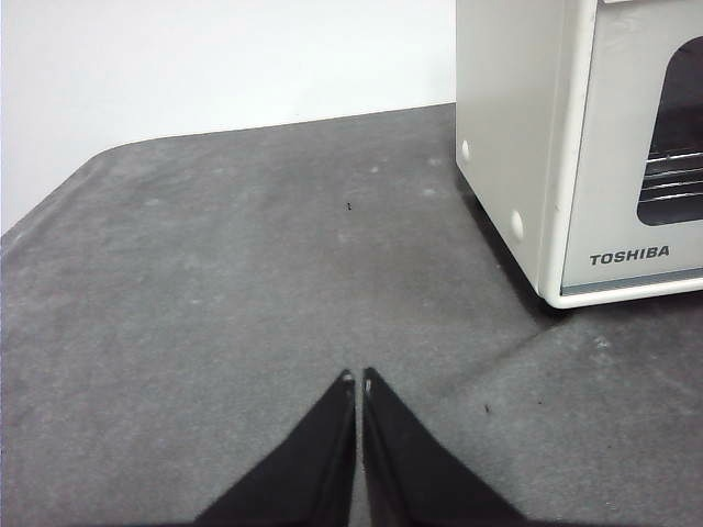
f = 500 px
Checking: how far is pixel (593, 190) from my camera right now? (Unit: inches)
9.3
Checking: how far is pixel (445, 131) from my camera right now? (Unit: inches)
24.0
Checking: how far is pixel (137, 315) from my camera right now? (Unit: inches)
14.1
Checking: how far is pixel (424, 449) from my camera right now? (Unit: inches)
3.2
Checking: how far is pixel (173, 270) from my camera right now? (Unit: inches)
15.9
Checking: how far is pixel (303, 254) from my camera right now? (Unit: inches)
15.9
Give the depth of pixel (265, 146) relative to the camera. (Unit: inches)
25.2
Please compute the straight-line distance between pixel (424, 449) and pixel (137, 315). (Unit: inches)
12.7
